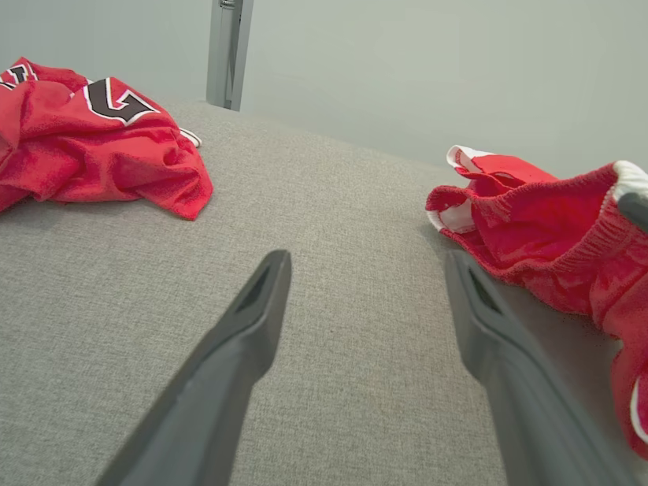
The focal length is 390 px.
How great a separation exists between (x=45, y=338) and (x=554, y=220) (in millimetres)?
304

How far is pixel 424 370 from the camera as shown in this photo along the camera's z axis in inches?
8.90

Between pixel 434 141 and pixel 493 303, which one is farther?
pixel 434 141

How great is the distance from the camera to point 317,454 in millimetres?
188

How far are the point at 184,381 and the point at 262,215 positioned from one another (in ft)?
0.766

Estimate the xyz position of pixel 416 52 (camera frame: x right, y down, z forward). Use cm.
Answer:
(16.3, -33.5, 65.9)

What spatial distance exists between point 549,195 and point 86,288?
28.3 cm

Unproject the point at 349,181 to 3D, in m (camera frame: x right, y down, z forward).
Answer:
(0.025, -0.060, 0.372)

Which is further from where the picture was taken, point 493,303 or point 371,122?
point 371,122

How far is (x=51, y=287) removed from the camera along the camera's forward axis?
0.714 ft

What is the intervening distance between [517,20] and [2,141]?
0.714 m

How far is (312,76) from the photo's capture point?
70.4 cm

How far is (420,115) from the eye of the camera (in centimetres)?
72.4

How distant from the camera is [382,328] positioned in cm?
24.1

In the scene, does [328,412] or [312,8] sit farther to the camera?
[312,8]

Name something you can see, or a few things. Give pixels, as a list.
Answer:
- garment (560,246)

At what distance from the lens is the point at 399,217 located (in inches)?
13.30

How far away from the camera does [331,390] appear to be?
208mm
